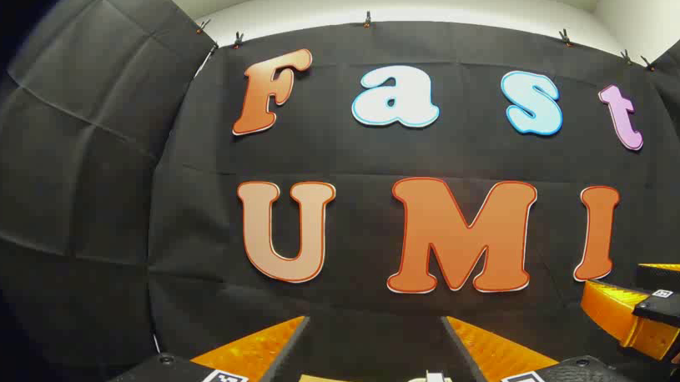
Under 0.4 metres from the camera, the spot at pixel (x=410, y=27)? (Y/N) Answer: N
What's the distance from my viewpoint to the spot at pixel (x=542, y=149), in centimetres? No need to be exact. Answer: 56
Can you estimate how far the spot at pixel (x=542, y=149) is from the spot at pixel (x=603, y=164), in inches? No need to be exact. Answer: 10
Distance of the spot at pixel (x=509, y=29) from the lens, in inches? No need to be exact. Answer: 26
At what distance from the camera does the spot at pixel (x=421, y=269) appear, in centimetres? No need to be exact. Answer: 59
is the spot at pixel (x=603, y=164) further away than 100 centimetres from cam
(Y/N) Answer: N
